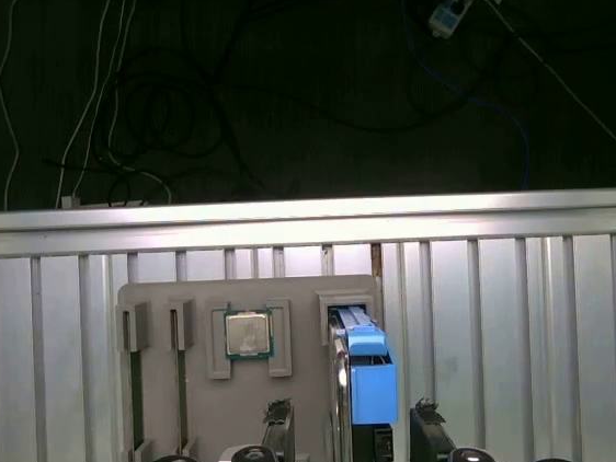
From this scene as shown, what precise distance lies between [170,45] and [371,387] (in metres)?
1.251

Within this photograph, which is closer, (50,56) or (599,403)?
(599,403)

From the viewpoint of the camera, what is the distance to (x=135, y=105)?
4.015 feet

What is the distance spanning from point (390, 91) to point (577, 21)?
0.554 meters

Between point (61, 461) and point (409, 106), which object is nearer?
point (61, 461)

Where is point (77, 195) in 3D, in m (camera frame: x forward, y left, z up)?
(1.223, 0.644, 0.099)

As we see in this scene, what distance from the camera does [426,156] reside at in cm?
118.8

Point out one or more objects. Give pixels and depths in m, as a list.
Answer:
- processor chip (248, 334): 0.332 m
- grey fixture (298, 298): 0.345 m
- disk (364, 364): 0.194 m

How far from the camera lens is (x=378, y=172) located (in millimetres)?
1189

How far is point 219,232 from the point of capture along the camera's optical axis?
1.171 ft

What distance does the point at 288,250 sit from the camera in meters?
0.355

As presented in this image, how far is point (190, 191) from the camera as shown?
120.5cm

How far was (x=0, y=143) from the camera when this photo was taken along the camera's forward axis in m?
1.247

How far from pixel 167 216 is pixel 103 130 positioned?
101.9 cm

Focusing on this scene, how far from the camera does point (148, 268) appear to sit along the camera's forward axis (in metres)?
0.355

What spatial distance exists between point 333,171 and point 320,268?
0.862m

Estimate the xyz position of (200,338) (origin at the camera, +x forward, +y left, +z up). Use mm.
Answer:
(343, 86, -86)
